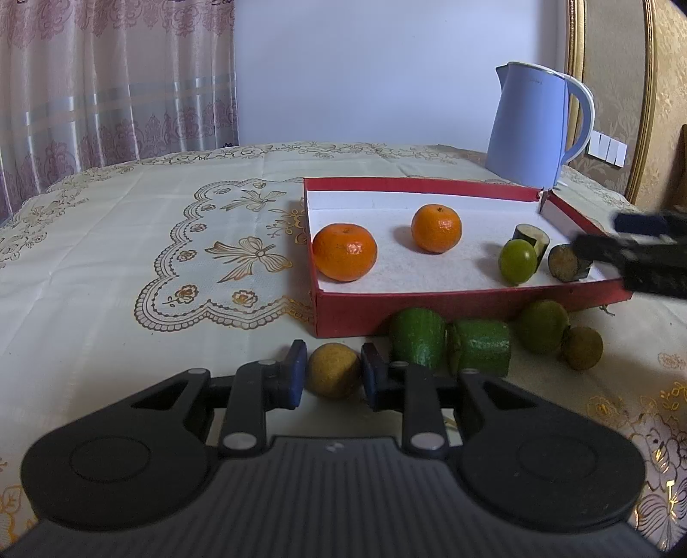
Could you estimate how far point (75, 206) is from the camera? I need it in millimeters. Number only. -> 350
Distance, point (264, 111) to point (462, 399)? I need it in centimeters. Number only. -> 130.3
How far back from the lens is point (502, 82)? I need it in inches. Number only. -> 18.5
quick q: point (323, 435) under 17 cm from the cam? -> Yes.
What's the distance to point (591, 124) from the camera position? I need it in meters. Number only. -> 0.395
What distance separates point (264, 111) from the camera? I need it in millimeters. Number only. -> 1150
